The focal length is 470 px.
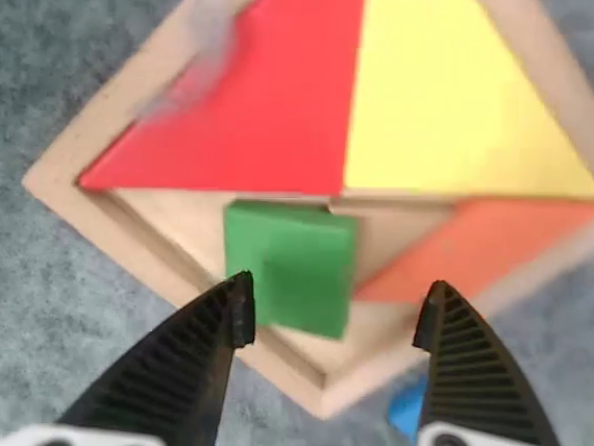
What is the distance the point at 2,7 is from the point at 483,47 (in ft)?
0.372

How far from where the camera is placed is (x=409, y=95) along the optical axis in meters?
0.111

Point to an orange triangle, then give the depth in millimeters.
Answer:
[473, 247], 131 millimeters

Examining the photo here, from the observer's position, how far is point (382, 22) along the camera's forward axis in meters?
0.104

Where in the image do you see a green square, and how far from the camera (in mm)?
(288, 265), 128 mm

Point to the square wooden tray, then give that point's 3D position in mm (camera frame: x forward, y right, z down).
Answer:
[62,189], at (124, -62, -9)

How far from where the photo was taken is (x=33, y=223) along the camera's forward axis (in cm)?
13.8

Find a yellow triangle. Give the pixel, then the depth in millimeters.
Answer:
[452, 100], 112 millimeters

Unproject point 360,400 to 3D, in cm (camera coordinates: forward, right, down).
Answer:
(17.0, 2.3, 6.4)

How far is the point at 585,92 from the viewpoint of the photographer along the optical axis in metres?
0.113

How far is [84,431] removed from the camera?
0.074 metres

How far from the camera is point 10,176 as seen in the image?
0.431 feet

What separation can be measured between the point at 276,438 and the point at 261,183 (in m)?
0.107

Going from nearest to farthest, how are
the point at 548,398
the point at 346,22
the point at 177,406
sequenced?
1. the point at 177,406
2. the point at 346,22
3. the point at 548,398

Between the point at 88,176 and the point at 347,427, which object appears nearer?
the point at 88,176

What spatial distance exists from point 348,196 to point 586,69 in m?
0.067

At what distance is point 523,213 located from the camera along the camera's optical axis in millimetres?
126

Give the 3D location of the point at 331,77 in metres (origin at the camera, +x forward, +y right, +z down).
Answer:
(0.109, 0.008, -0.034)

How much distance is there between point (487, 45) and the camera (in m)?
0.106

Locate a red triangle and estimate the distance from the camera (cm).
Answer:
(254, 100), 11.2 cm

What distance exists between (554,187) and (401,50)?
0.055 m

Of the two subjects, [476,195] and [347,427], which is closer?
[476,195]
